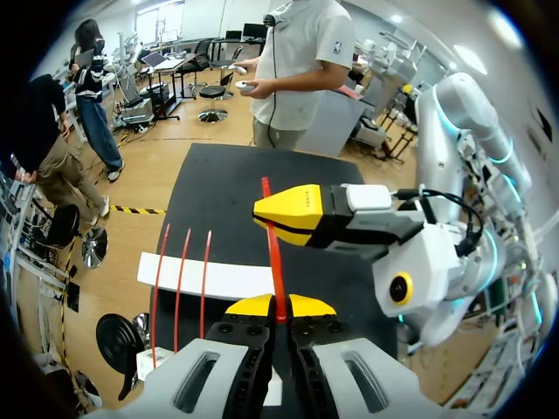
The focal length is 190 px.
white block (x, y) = (x=210, y=279)
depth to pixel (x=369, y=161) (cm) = 216.6
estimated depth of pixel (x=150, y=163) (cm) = 143.6
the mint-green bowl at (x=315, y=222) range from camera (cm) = not in the image
